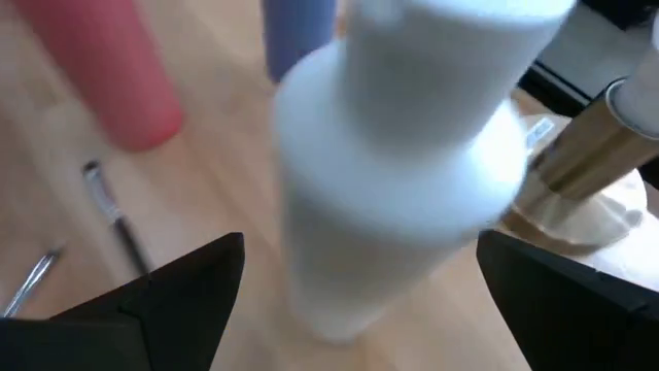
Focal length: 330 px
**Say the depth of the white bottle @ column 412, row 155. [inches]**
2.0

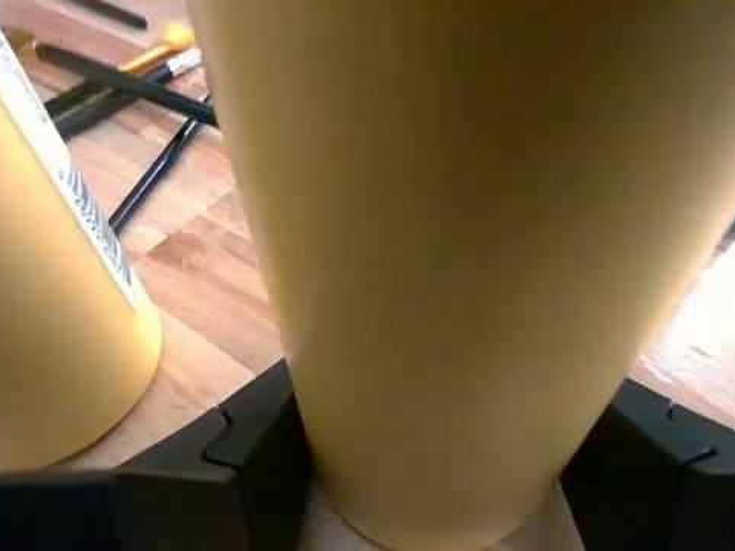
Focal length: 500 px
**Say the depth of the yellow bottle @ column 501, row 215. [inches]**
1.6

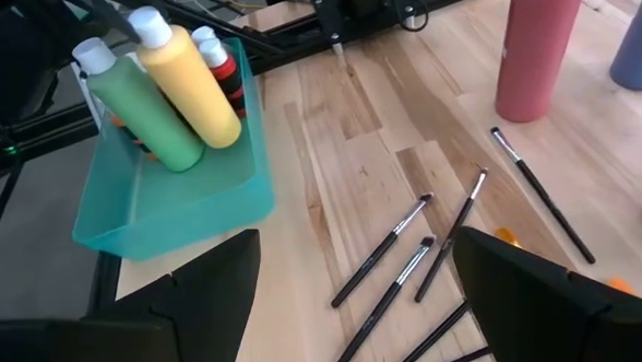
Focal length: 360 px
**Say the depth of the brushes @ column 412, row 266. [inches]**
11.5

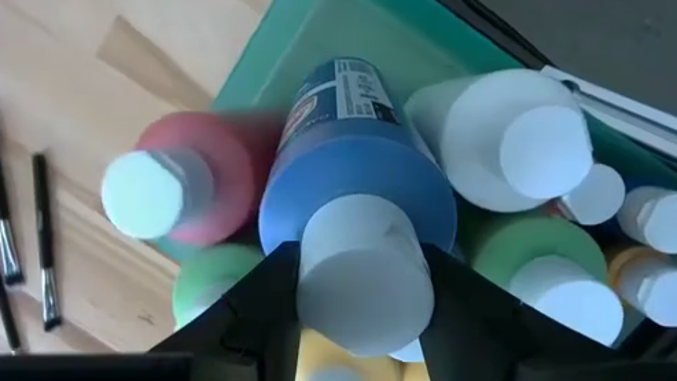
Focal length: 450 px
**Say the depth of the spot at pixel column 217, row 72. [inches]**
11.3

